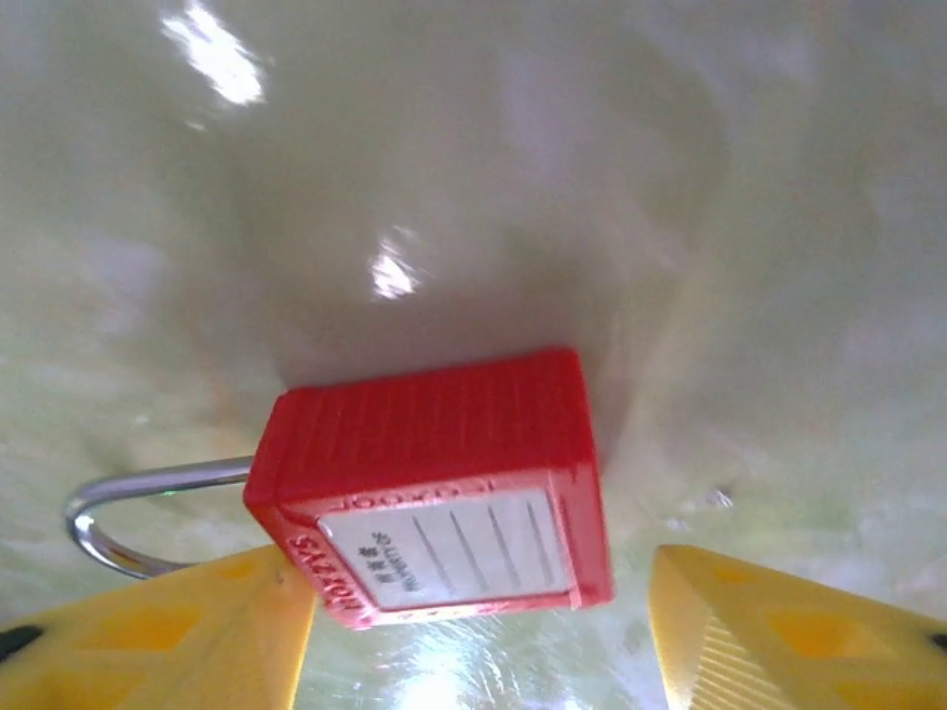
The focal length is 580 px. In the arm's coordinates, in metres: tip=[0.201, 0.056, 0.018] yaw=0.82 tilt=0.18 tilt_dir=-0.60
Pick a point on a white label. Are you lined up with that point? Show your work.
White label: pixel (489, 546)
Where the gripper would land: (480, 536)
Offset right in the image ~ 0.000 m
Offset up in the image ~ 0.013 m
Image right, in the arm's axes = (cos(yaw), sin(yaw)) = (cos(0.82), sin(0.82)) = (0.682, 0.731)
Image up, in the arm's axes = (-sin(yaw), cos(yaw)) = (-0.731, 0.682)
Move = offset right * image right + offset up * image up = 0.000 * (0.682, 0.731) + 0.013 * (-0.731, 0.682) = (-0.010, 0.009) m
Target = tip + move = (0.201, 0.056) + (-0.010, 0.009) = (0.191, 0.065) m
Distance to move = sqrt((-0.010)**2 + 0.009**2) = 0.013 m
Lined up (within 0.02 m)? 0.013 < 0.02, so yes
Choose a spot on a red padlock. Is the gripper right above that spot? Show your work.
Red padlock: pixel (435, 494)
Where the gripper would land: (480, 536)
Offset right in the image ~ -0.006 m
Offset up in the image ~ 0.024 m
Image right, in the arm's axes = (cos(yaw), sin(yaw)) = (cos(0.82), sin(0.82)) = (0.682, 0.731)
Image up, in the arm's axes = (-sin(yaw), cos(yaw)) = (-0.731, 0.682)
Move = offset right * image right + offset up * image up = -0.006 * (0.682, 0.731) + 0.024 * (-0.731, 0.682) = (-0.022, 0.012) m
Target = tip + move = (0.201, 0.056) + (-0.022, 0.012) = (0.179, 0.068) m
Distance to move = sqrt((-0.022)**2 + 0.012**2) = 0.025 m
Lined up (within 0.02 m)? 0.025 >= 0.02, so no
